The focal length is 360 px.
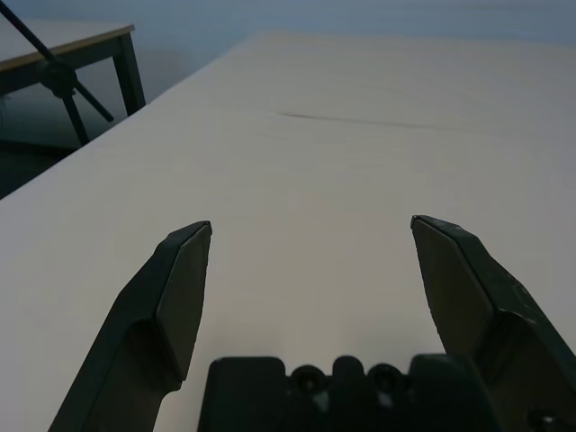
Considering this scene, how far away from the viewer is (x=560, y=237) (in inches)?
10.15

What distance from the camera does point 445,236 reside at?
101 millimetres

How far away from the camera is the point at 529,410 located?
2.73 inches

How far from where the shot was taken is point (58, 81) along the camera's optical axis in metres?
0.68

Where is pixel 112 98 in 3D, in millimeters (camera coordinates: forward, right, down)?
(1675, -836, -567)

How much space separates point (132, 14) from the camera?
122.9 cm

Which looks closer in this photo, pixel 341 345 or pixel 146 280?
pixel 146 280

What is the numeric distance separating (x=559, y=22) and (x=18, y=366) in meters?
1.09

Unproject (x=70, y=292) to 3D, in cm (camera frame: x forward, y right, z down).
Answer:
(20.2, -12.5, 4.3)

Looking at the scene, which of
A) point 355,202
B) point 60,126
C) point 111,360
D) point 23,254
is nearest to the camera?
point 111,360

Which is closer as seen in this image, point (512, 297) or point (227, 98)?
point (512, 297)

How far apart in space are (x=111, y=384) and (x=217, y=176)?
0.854ft

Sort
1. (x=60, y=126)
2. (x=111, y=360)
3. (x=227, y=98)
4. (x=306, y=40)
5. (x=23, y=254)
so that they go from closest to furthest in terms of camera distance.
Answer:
(x=111, y=360), (x=23, y=254), (x=227, y=98), (x=306, y=40), (x=60, y=126)

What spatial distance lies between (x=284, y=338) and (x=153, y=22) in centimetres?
135.2

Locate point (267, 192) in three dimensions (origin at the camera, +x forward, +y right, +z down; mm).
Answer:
(297, -18, -21)

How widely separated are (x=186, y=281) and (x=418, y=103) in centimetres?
48.5

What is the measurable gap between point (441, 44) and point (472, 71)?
0.815 ft

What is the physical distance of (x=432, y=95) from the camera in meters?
0.52

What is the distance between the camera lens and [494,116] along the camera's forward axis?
45.8 cm

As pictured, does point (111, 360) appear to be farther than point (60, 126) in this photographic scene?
No

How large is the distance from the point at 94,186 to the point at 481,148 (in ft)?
1.25

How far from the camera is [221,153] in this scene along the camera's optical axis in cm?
35.5

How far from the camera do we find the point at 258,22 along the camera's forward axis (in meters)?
1.04
